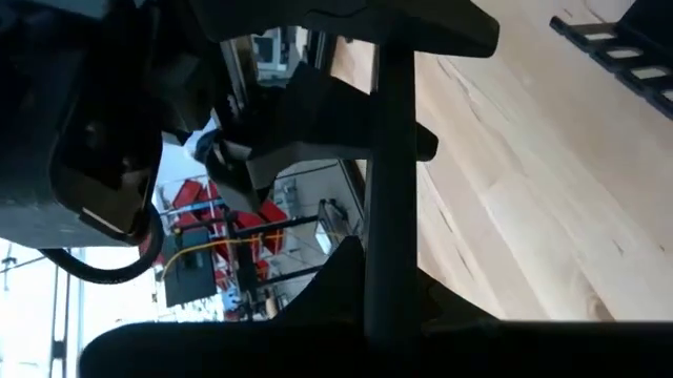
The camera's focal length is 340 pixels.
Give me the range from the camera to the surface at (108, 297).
284.8 cm.
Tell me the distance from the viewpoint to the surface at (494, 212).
28.1 cm.
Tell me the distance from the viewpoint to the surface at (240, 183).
17.2 cm.
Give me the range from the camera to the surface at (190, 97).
11.8 cm.
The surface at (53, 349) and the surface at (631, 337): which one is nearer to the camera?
The surface at (631, 337).
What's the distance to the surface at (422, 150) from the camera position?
14.3 cm.
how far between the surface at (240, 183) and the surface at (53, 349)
357.9 cm.
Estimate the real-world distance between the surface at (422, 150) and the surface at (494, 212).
17.1 cm.
